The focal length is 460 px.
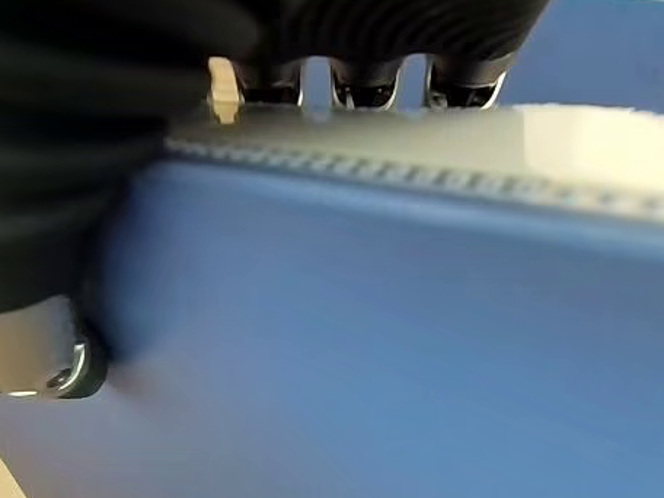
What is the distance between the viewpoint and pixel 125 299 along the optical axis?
81mm

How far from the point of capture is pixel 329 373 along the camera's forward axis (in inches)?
2.80

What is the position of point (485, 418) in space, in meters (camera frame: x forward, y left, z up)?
(0.066, -0.021, -0.024)

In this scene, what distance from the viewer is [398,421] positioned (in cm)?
7.2

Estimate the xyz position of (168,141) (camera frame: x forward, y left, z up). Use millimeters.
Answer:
(66, 24, 16)

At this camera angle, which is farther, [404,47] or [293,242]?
[404,47]

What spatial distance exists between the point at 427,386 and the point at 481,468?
1.6 cm

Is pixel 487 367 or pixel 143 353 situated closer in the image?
pixel 487 367

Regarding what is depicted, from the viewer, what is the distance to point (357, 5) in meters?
0.071

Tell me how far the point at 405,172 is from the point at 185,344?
5.0 centimetres

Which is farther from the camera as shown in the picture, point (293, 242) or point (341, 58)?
point (341, 58)

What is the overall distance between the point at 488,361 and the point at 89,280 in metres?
0.069

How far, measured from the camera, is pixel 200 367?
0.083 meters

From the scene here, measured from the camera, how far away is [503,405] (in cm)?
6.5

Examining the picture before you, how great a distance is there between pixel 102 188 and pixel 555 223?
0.193 feet

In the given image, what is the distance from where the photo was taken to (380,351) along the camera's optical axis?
67 millimetres

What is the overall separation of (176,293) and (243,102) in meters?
0.039

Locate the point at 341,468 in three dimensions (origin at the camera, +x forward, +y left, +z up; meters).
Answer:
(0.080, -0.002, -0.040)

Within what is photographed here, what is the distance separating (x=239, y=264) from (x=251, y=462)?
0.047 m

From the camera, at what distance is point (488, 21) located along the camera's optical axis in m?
0.081

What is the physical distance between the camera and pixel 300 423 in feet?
0.257
